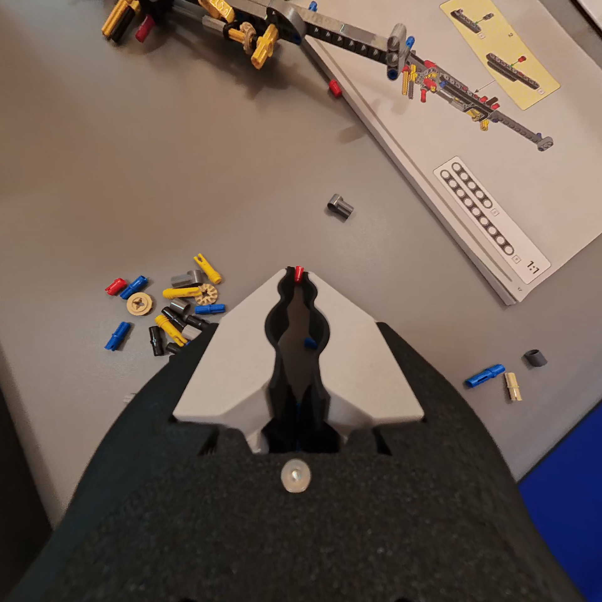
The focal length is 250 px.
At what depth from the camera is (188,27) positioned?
17.7cm

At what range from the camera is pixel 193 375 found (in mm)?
75

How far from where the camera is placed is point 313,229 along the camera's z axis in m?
0.160

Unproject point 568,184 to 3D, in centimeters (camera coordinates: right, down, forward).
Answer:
(19.0, -8.3, 17.9)

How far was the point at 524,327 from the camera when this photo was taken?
0.161 m

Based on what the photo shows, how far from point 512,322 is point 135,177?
25.3 centimetres

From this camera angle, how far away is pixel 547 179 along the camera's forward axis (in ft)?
0.585

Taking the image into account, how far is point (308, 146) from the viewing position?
0.170m

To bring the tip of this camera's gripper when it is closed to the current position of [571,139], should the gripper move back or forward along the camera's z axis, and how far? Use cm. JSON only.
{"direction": "forward", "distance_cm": 3.4}

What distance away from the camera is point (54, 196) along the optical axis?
0.148 m

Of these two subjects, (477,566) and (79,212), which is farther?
(79,212)

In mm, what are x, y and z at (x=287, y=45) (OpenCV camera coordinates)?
(-9, -185, 183)

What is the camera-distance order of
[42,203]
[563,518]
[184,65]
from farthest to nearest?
[184,65] → [42,203] → [563,518]

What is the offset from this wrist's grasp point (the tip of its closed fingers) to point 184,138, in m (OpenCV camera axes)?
(-0.075, -0.090, 0.011)

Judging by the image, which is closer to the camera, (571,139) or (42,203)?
(42,203)

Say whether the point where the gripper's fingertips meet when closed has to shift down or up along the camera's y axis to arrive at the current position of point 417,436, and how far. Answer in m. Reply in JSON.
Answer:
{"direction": "down", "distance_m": 0.047}

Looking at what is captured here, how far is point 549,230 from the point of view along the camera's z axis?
0.171 m

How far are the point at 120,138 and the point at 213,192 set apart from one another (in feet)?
0.221

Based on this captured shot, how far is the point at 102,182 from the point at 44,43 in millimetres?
108

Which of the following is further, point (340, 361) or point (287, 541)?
point (340, 361)

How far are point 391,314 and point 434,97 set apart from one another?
0.162m

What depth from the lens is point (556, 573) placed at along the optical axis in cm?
4.1

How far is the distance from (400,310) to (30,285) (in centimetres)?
21.1

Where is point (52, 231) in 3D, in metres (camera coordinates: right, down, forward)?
(-0.142, -0.040, 0.145)

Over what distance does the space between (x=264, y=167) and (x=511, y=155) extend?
0.174 meters

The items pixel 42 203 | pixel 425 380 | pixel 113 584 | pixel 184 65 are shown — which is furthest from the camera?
pixel 184 65

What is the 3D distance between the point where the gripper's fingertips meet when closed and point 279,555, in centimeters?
12.5
